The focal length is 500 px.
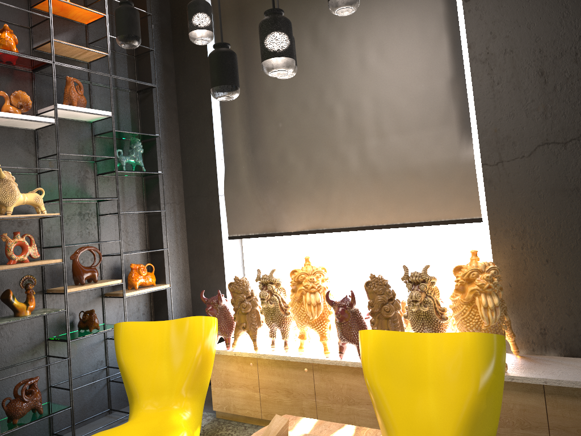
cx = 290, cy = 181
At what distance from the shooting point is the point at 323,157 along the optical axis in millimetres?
3956

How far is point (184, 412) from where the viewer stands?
114 inches

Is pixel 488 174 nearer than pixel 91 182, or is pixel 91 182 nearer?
pixel 488 174

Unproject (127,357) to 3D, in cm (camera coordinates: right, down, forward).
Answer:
(-99, 106, 304)

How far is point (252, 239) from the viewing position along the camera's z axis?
5.58 metres

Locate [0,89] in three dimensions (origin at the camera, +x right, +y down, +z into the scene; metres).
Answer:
(-2.09, -0.66, 3.62)

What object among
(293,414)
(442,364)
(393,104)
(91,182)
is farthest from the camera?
(91,182)

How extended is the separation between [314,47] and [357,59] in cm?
41

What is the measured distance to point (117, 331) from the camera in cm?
310

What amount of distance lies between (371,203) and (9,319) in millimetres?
2587

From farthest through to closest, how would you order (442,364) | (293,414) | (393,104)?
(393,104)
(293,414)
(442,364)

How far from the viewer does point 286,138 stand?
4133 mm

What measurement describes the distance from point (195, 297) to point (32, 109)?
2.13 metres

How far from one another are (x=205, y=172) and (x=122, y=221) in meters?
0.85

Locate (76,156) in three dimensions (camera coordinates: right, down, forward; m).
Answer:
(-1.74, -0.20, 4.07)

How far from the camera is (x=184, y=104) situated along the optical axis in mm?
4789

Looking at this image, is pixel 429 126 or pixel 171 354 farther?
pixel 429 126

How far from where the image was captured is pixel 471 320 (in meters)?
2.68

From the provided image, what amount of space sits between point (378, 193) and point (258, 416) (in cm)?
179

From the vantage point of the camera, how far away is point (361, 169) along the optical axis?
12.4ft

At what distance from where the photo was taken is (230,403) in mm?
3648

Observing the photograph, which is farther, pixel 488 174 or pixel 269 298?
pixel 269 298

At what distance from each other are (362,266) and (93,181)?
233cm
